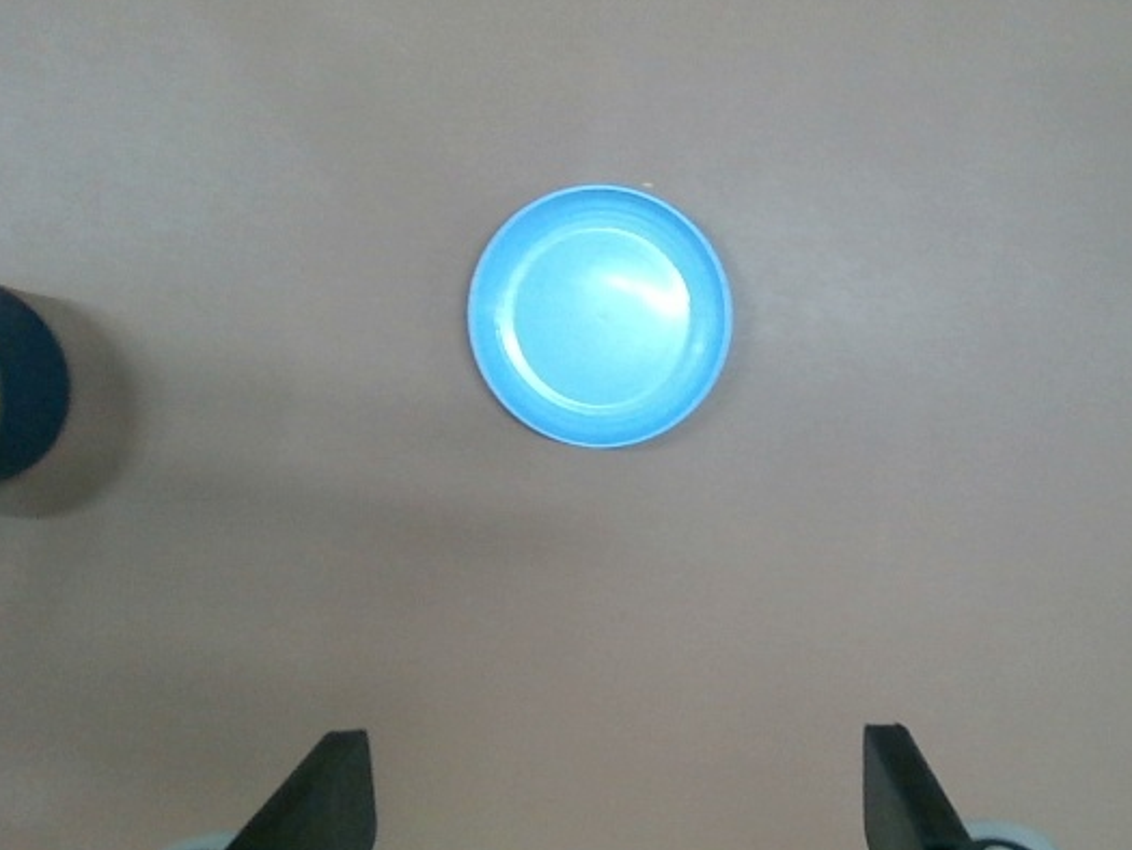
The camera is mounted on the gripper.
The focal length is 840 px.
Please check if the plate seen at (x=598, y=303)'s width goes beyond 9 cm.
yes
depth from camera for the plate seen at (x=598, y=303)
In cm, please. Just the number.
65
